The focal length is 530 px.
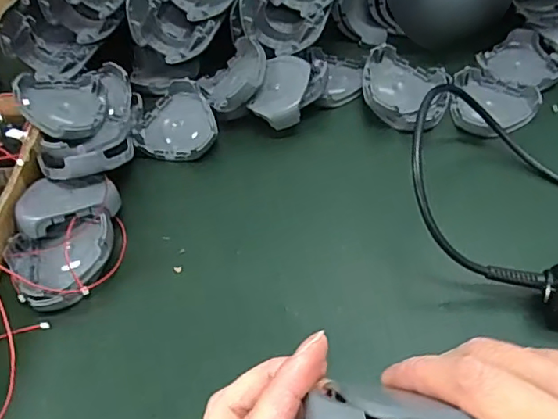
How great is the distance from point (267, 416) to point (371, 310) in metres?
0.215

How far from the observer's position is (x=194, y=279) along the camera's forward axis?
0.428 meters

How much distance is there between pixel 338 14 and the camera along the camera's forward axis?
0.586 m

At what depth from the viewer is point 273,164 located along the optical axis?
19.69 inches

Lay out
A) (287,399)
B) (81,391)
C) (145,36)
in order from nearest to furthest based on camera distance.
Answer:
1. (287,399)
2. (81,391)
3. (145,36)

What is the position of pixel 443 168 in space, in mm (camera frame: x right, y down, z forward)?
(157, -39, 508)

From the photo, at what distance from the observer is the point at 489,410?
19.8 cm

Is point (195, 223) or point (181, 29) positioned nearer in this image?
point (195, 223)

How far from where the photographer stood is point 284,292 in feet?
1.353

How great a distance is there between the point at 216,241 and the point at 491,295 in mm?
219

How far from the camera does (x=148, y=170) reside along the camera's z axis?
503 mm

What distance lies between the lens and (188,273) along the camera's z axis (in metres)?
0.431

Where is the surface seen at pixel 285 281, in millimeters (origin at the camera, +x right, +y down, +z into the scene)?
(5, 57, 418)

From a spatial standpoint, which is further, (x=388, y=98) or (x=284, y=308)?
(x=388, y=98)

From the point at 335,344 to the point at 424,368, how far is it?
6.68 inches

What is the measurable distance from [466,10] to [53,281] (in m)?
0.461

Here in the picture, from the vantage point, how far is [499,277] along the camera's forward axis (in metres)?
0.384

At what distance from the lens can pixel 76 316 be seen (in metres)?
0.412

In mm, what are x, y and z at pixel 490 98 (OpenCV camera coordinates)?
(208, -109, 524)

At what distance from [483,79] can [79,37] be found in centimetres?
42.7

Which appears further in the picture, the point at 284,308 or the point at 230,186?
the point at 230,186

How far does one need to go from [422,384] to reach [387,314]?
18.0 cm

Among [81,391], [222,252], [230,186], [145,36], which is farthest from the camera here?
[145,36]
